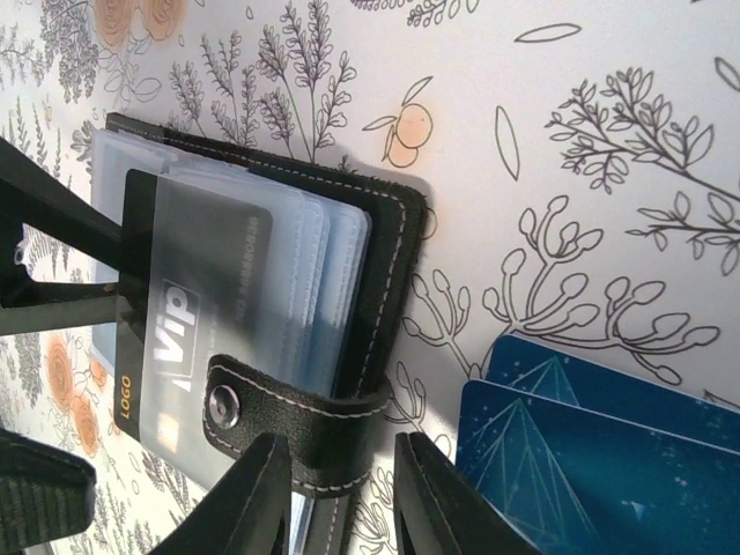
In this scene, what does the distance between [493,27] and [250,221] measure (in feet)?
0.210

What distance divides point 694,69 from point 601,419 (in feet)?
0.178

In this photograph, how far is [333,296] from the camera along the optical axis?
10.6 centimetres

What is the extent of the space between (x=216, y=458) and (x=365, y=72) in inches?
4.10

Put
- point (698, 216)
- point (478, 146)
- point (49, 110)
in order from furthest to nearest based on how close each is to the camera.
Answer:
1. point (49, 110)
2. point (478, 146)
3. point (698, 216)

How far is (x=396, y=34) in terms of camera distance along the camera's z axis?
10.7 cm

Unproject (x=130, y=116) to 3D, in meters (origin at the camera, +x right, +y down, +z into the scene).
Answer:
(-0.094, -0.063, 0.188)

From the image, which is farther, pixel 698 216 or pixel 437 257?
pixel 437 257

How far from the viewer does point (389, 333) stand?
0.353ft

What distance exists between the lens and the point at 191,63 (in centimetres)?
15.8

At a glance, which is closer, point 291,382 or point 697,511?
point 697,511

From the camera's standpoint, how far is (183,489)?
0.590 feet

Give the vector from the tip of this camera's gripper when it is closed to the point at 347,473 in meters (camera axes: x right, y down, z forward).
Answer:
(-0.001, 0.006, 0.006)

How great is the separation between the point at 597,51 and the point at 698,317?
0.146 feet

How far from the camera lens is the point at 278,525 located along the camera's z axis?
8.2 cm

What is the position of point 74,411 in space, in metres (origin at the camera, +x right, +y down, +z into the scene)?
(-0.157, 0.071, 0.251)

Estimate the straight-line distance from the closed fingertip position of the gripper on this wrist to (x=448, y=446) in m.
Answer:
0.023

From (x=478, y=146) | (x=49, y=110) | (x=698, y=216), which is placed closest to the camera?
(x=698, y=216)

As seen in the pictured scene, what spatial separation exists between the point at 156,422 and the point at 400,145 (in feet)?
0.361

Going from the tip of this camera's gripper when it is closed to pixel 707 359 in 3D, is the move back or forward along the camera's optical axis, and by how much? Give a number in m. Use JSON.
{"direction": "back", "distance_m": 0.020}

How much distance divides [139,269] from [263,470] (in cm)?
8.9

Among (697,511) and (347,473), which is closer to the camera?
(697,511)

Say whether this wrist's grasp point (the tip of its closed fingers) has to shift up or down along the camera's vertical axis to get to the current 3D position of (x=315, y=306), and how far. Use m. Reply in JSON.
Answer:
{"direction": "up", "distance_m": 0.028}

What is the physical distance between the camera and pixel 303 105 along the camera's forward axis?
12.6 centimetres

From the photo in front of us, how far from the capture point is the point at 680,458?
7.6 centimetres

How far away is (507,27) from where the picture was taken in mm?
91

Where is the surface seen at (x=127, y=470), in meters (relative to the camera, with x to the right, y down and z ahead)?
(-0.107, 0.085, 0.211)
